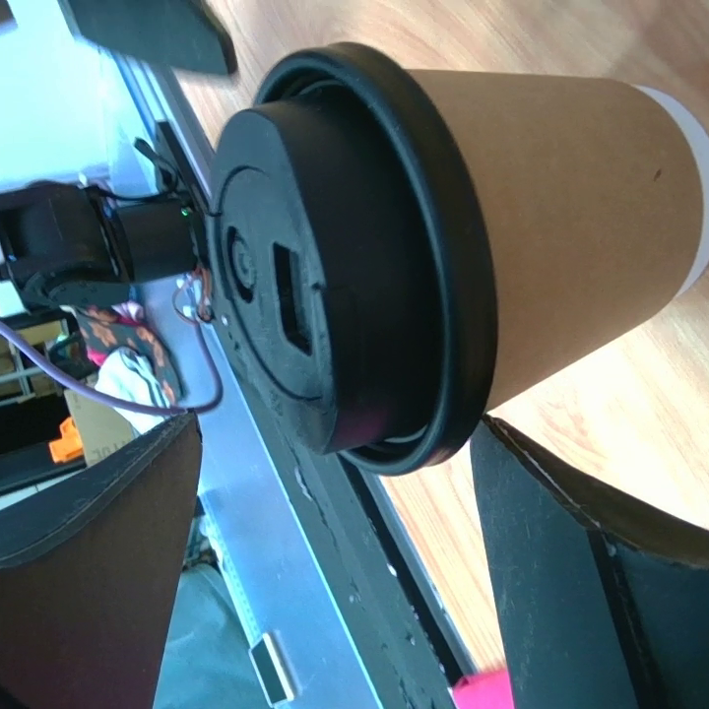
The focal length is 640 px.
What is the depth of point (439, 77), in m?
0.117
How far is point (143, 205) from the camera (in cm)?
48.7
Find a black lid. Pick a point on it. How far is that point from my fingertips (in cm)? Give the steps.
Where the fingertips would meet: pixel (333, 425), depth: about 14.9 cm
Black lid: pixel (354, 301), depth: about 10.1 cm
Forward = object depth - fingertip depth = 10.1 - 14.9 = -4.8 cm
Right of the fingertips: about 0.4 cm
Down from the fingertips: about -2.5 cm
Total distance = sqrt(forward^2 + right^2 + down^2) = sqrt((-4.8)^2 + 0.4^2 + (-2.5)^2) = 5.4 cm
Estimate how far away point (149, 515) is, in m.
0.109
